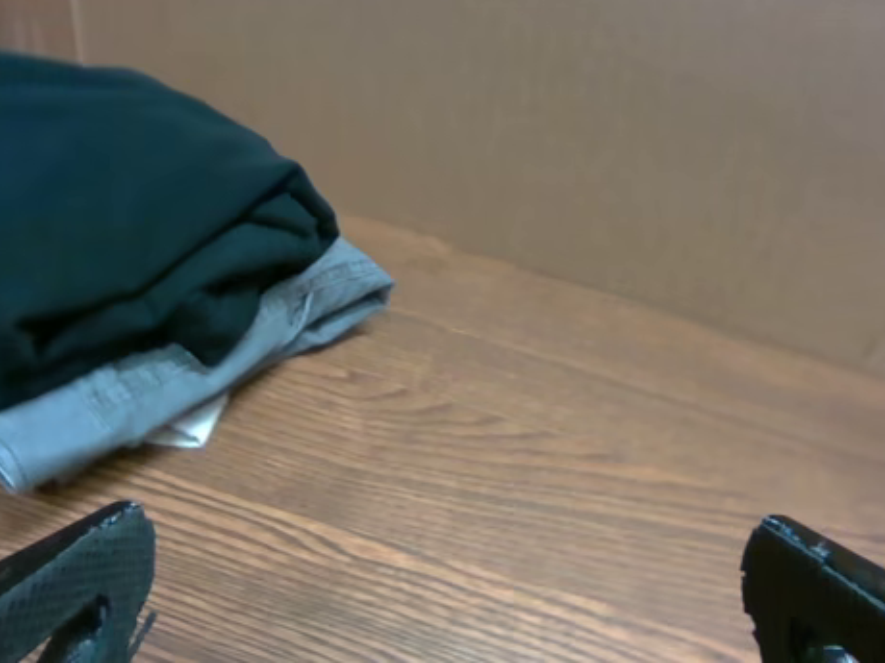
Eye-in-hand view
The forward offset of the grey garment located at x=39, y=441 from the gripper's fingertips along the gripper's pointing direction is 11.9 centimeters.
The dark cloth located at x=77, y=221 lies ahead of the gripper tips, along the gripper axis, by 17.6 centimeters.
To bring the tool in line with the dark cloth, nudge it left.
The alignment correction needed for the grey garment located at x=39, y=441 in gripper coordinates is 15.7 centimeters to the left and 7.2 centimeters down.
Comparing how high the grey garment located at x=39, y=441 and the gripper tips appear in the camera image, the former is higher.
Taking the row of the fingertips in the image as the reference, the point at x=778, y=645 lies below it.
